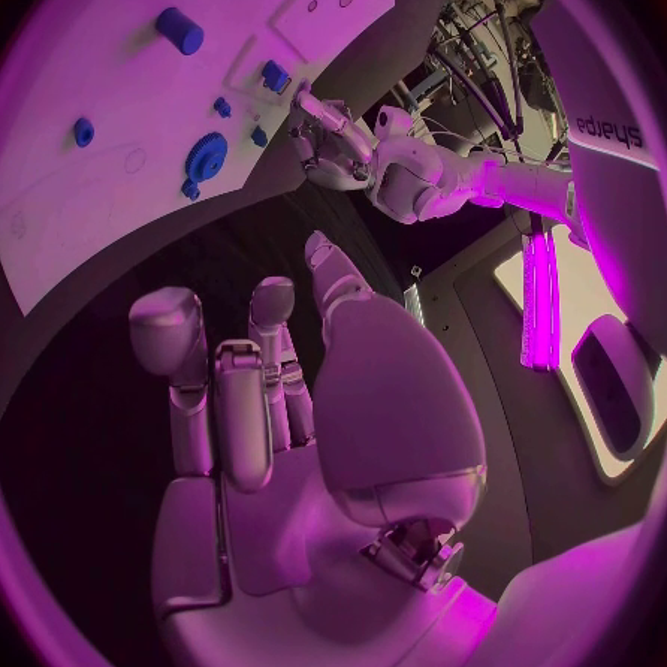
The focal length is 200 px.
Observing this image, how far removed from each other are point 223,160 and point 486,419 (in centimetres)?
171.9

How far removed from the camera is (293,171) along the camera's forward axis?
53.4cm

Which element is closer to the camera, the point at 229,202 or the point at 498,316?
the point at 229,202

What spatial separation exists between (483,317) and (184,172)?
7.196 feet

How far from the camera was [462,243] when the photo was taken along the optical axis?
7.794 feet

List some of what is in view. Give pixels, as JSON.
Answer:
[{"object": "arm casing", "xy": [609, 126]}]

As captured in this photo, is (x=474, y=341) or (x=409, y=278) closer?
(x=474, y=341)

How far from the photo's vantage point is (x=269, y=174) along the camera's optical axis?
1.366ft

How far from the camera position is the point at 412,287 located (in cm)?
270.0

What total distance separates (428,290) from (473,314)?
0.763 metres

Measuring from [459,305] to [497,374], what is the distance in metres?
0.828

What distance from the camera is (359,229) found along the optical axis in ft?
7.448

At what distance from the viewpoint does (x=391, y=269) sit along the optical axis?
2.619m

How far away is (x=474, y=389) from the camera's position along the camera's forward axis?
4.452 ft

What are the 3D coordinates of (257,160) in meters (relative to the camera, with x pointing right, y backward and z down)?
(-0.146, -0.320, -0.272)

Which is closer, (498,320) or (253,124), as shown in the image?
(253,124)

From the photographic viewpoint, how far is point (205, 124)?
0.147 metres

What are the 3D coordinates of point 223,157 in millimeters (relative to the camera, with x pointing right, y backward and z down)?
(-141, -196, -183)
